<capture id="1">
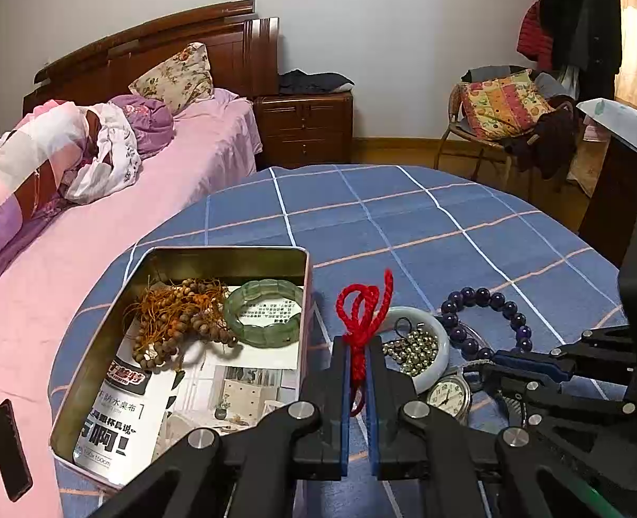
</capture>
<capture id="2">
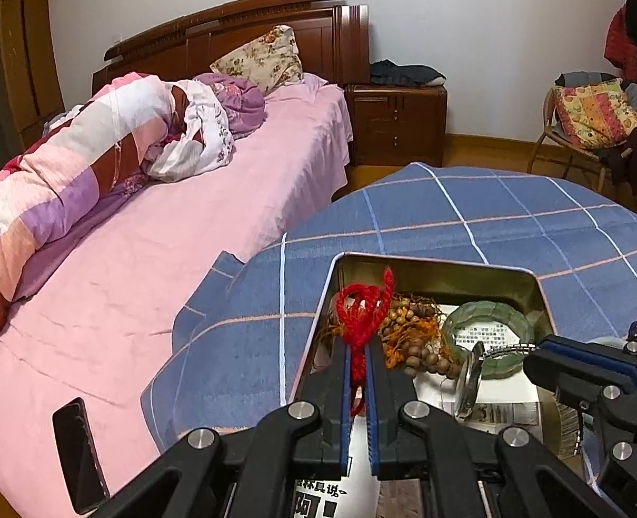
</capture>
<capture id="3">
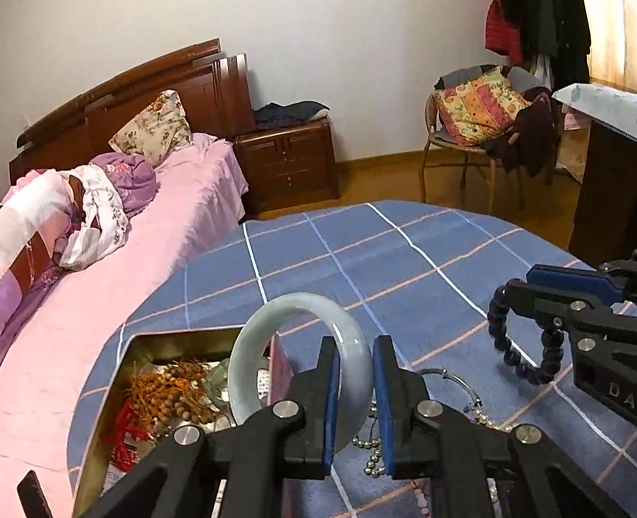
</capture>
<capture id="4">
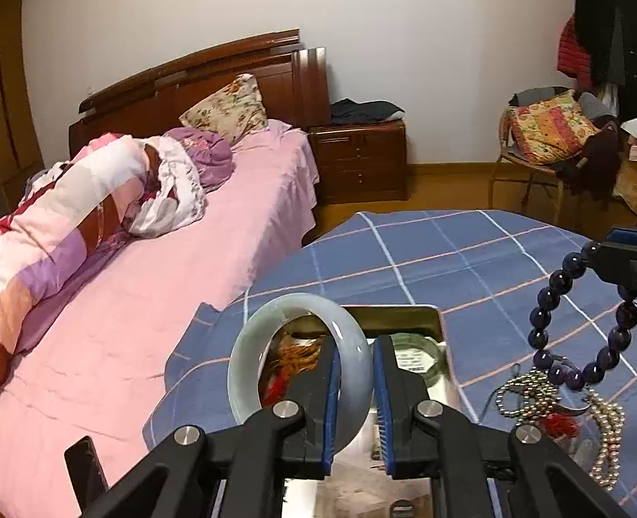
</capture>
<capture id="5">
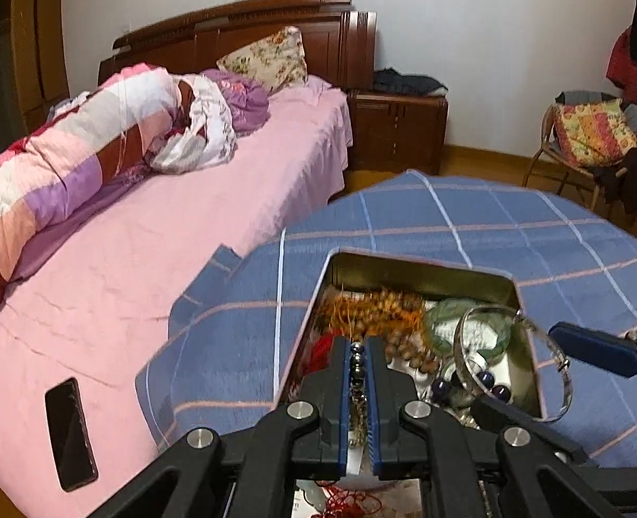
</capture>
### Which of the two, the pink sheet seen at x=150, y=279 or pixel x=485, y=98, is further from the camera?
pixel x=485, y=98

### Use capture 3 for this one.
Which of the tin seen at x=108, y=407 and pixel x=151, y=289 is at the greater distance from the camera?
pixel x=151, y=289

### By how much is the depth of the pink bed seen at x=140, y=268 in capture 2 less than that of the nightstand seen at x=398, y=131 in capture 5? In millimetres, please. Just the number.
1058

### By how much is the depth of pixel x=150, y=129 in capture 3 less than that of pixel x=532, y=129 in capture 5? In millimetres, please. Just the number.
288

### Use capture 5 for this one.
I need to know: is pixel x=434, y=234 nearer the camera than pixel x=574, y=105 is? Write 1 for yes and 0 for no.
1

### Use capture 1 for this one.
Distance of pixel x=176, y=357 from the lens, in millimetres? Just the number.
224

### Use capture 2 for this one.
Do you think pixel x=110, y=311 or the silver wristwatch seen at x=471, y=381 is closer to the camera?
silver wristwatch seen at x=471, y=381

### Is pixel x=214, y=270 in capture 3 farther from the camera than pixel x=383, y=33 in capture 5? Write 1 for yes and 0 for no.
0

